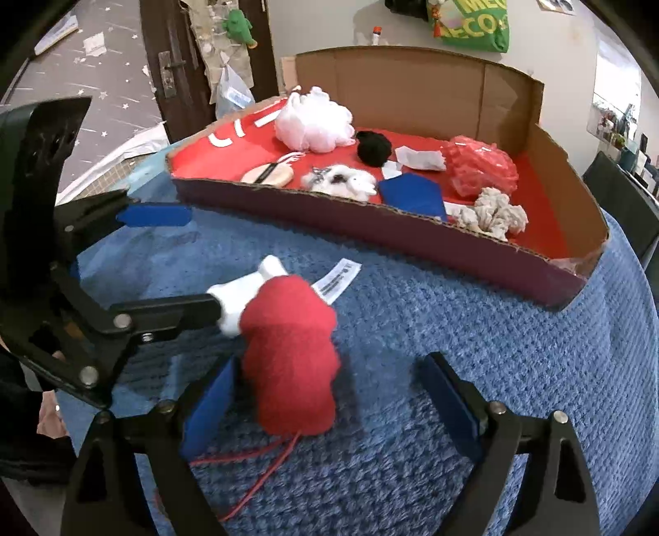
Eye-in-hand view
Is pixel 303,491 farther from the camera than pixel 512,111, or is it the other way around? Pixel 512,111
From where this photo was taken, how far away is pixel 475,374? ~10.5 centimeters
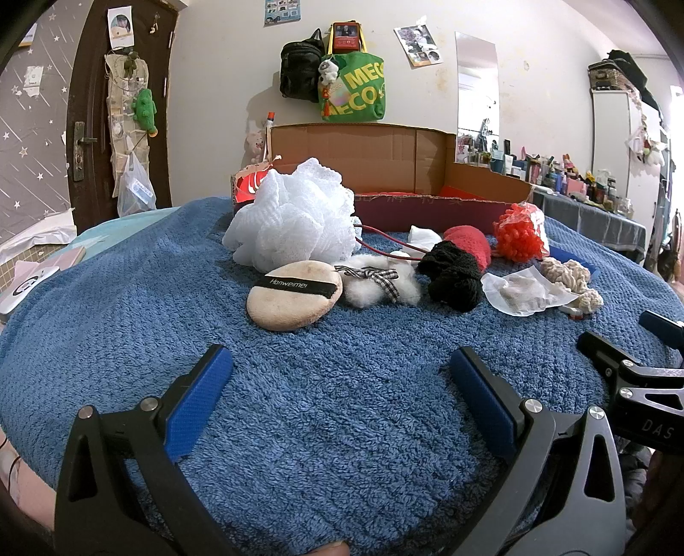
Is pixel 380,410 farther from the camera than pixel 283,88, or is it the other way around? Pixel 283,88
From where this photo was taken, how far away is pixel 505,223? ~19.5 centimeters
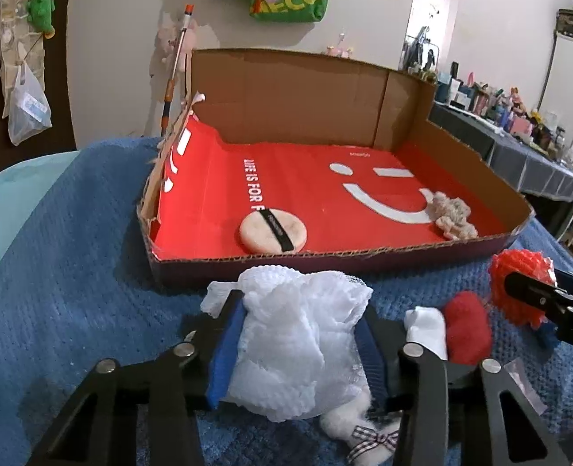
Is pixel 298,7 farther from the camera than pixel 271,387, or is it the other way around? Pixel 298,7
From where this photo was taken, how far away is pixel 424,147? ~37.7 centimeters
